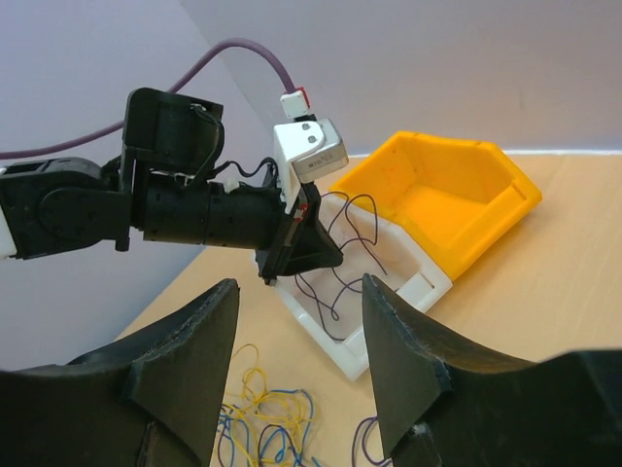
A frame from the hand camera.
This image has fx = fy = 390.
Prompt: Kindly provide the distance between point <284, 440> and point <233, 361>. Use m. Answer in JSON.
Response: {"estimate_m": 0.140}

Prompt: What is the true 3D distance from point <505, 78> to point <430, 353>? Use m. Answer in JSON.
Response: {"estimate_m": 0.421}

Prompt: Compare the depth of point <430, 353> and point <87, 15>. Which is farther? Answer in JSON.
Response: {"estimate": "point <87, 15>"}

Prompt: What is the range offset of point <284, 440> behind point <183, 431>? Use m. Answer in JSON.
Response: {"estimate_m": 0.240}

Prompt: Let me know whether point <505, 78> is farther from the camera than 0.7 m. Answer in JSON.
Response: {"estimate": false}

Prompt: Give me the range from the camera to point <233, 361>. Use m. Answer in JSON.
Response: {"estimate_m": 0.445}

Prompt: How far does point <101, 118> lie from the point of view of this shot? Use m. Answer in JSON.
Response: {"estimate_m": 0.627}

